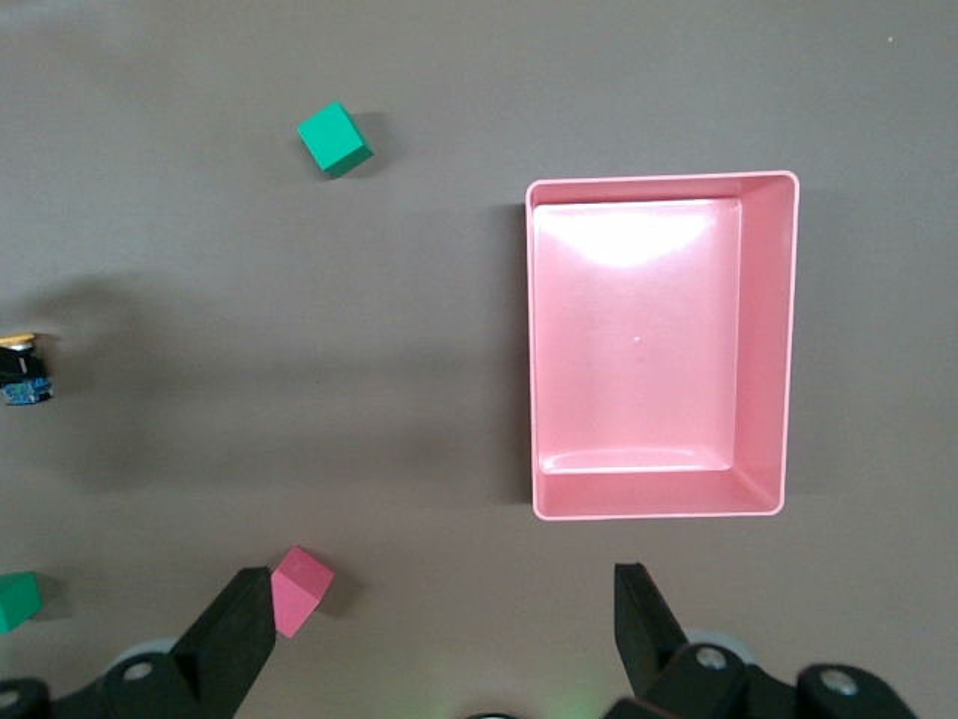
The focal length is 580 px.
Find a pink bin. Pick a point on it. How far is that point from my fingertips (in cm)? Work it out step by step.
Where the fingertips would meet: at (444, 572), depth ≈ 16.4 cm
Pink bin: at (659, 504), depth ≈ 58.2 cm
Ahead = object depth - fingertip depth = 58.2 - 16.4 = 41.8 cm
Right of the fingertips ≈ 18.9 cm
Down from the fingertips ≈ 8.3 cm
Straight-line distance = √(ahead² + right² + down²) = √(41.8² + 18.9² + 8.3²) = 46.6 cm
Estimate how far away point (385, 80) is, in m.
0.60
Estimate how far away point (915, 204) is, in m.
0.60
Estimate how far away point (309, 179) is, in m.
0.62
